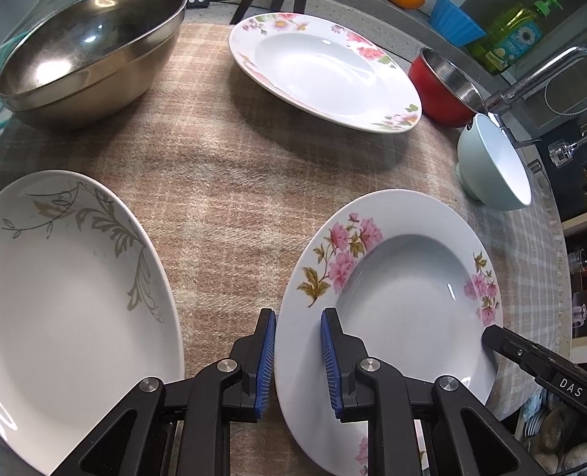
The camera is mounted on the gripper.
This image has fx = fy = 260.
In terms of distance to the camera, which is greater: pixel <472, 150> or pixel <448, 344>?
pixel <472, 150>
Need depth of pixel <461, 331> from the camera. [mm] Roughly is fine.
166
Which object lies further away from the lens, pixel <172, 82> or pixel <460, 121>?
pixel <460, 121>
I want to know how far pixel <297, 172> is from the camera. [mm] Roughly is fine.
169
